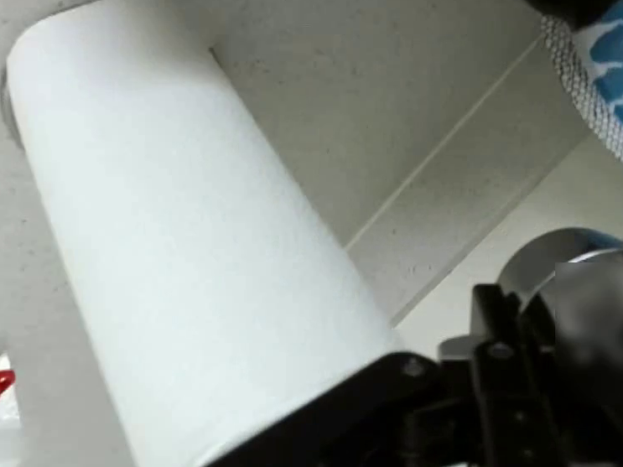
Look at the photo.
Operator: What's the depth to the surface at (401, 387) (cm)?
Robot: 11cm
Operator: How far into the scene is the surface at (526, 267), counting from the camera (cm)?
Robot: 15cm
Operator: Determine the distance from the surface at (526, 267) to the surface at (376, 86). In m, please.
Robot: 0.40m
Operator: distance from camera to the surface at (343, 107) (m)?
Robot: 0.53m
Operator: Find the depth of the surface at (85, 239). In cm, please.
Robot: 30cm
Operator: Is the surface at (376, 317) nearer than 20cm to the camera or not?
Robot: no
